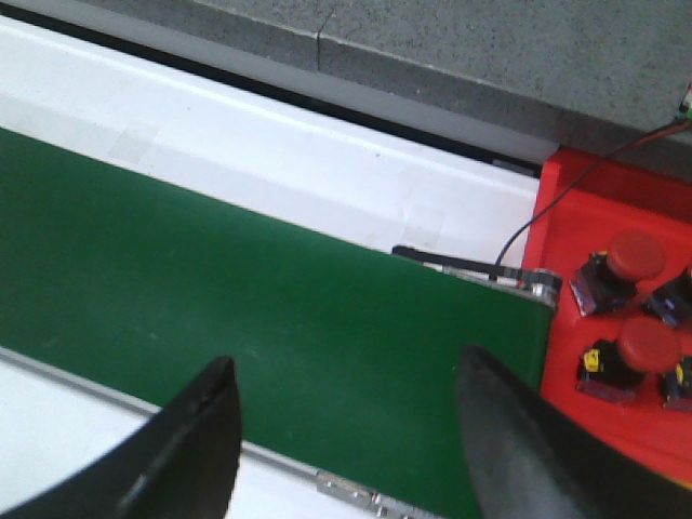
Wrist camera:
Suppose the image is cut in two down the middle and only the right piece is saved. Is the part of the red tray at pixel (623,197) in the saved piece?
yes
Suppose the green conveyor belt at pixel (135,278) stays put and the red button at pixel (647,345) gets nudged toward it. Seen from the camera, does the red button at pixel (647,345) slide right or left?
left
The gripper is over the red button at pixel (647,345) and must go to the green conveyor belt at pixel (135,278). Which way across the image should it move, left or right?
left
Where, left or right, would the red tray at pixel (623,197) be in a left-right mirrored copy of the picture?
left
